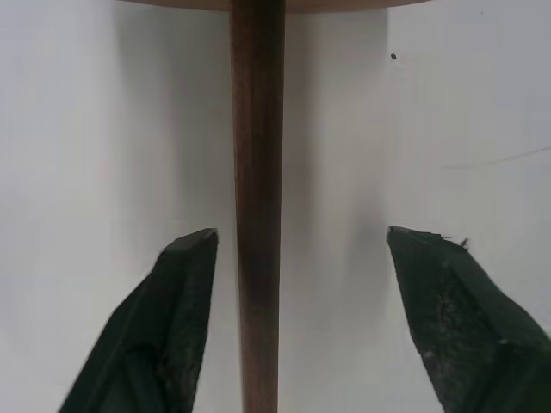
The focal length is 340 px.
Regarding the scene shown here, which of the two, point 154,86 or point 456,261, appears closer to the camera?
point 456,261

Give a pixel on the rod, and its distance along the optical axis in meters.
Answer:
(256,216), 0.098 meters

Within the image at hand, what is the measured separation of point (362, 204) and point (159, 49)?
0.092 metres

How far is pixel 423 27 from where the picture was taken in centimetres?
10.9

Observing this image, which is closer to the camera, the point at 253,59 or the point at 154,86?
the point at 253,59

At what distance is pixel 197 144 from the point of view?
128 millimetres

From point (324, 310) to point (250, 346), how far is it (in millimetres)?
35

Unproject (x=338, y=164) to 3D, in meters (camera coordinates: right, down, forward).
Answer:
(0.023, -0.016, 0.125)

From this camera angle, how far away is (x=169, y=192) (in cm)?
13.5

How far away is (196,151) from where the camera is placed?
128 millimetres

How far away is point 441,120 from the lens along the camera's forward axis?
0.384 ft

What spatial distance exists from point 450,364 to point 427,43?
9.7 cm

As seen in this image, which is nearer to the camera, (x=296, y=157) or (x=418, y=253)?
(x=418, y=253)

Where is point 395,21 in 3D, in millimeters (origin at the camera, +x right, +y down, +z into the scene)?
(39, -61, 110)

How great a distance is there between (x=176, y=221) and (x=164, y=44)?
6.6cm

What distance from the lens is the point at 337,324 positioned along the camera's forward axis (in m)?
0.129

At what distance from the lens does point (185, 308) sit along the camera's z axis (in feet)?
0.231

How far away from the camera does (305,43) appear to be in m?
0.114
